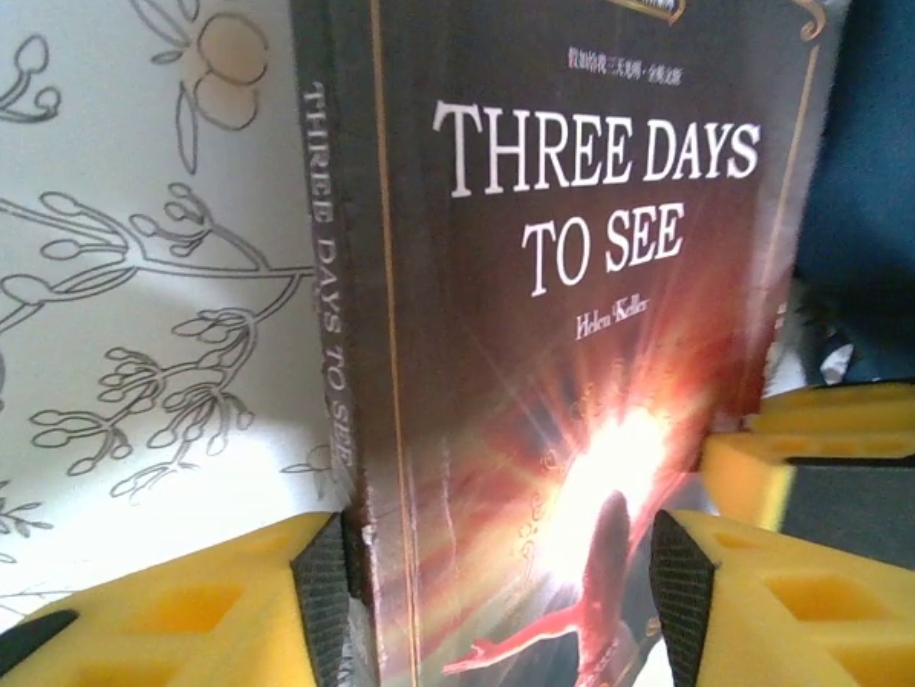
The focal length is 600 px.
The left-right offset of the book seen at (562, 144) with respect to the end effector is 1 cm to the right.
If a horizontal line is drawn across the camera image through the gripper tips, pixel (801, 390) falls above it.
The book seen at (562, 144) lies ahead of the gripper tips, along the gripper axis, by 3 cm.
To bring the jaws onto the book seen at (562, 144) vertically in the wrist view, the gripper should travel 6 cm up.
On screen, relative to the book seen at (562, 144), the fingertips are lower.
